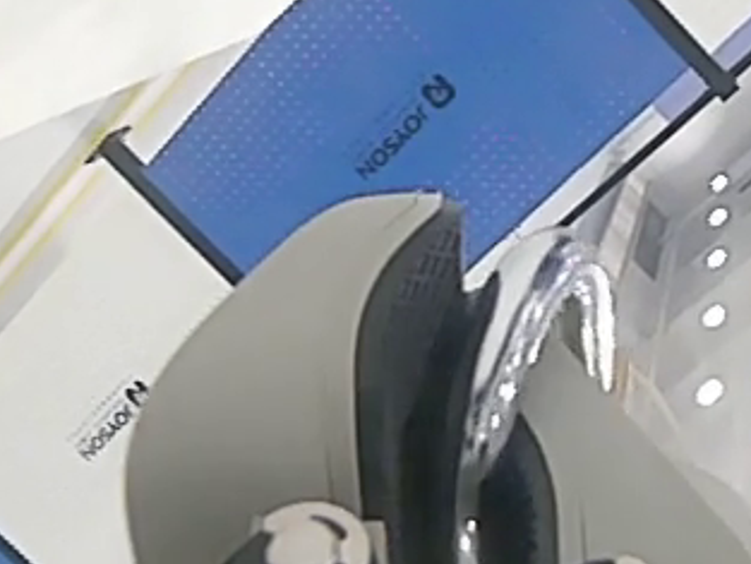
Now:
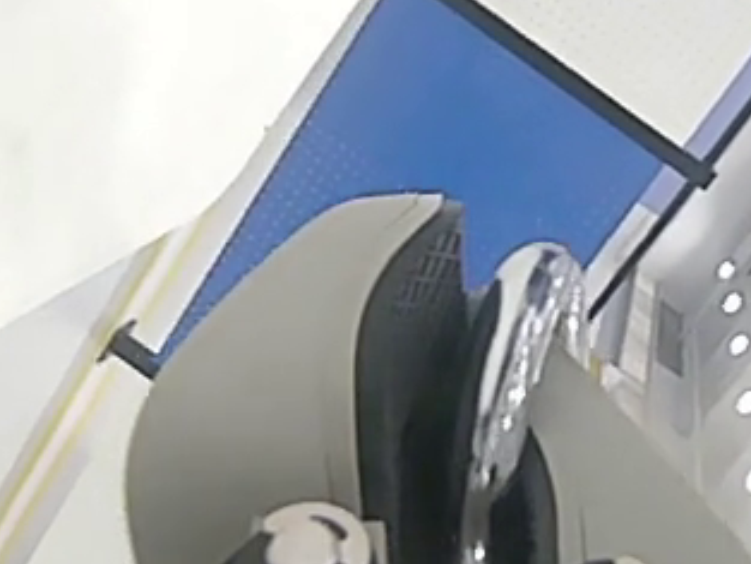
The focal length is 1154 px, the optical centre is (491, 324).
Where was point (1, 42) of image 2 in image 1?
out of view
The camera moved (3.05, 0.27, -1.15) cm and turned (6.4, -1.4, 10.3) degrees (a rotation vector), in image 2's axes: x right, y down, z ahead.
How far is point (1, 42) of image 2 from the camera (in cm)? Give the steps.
In image 1: out of view, so can't triangulate
Estimated depth ≈ 32.4 cm
